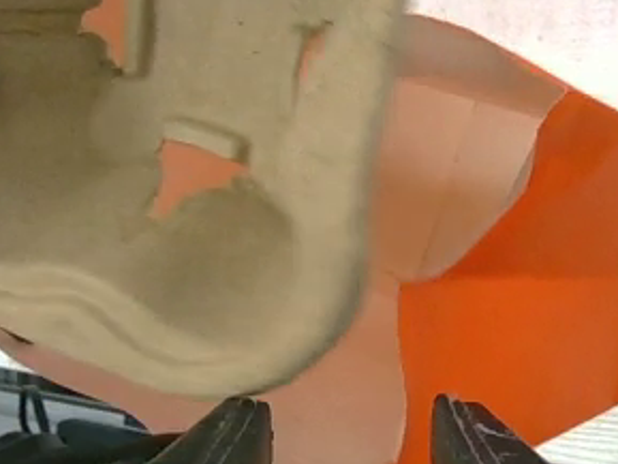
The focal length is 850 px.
Query: Please tell me the depth of the surface at x=266, y=415 as seen from the camera. [millimeters] A rough figure will do. Digits only.
Result: 140
Query: Please tell me the depth of the held carrier located at x=103, y=48 as seen from the camera. [millimeters] A rough figure will do. Digits only.
Result: 177
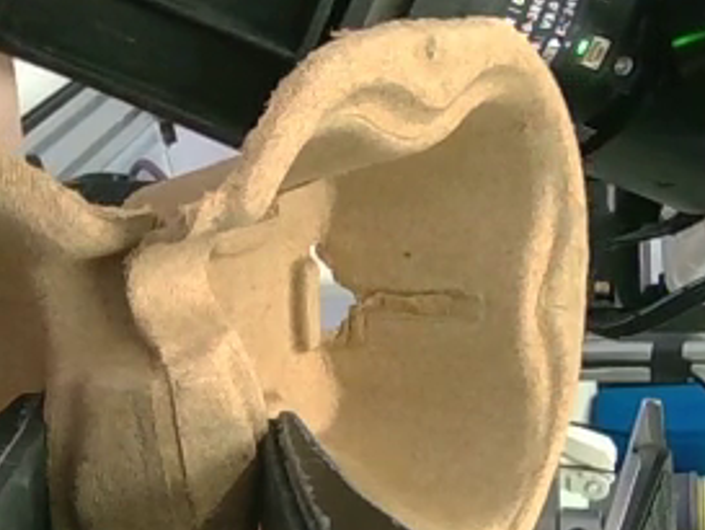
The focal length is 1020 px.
Query: Please tell me the depth of the cup carrier located at x=404, y=244 as seen from the camera. [millimeters] A rough figure will do. Digits only.
Result: 201
Query: Please tell me the depth of the surface at x=238, y=505 as seen from the camera. [millimeters] A rough figure will do. Digits only.
Result: 133
